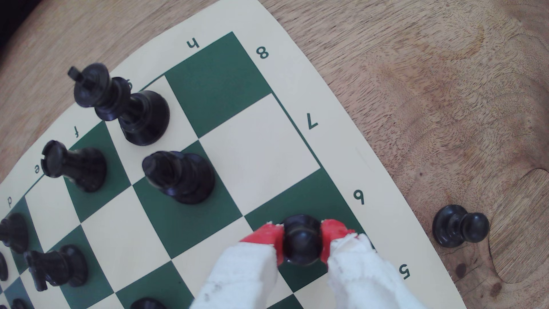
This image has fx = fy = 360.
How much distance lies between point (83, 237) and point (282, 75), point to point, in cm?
~12.1 centimetres
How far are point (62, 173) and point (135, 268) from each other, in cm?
~5.3 centimetres
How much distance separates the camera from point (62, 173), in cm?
~11.6 centimetres
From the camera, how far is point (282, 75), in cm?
~14.8 centimetres
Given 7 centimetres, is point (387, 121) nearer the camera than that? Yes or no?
no
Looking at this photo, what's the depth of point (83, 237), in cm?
~13.9 centimetres
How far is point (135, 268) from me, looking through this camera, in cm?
~13.6 centimetres
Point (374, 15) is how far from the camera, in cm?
~15.3 centimetres
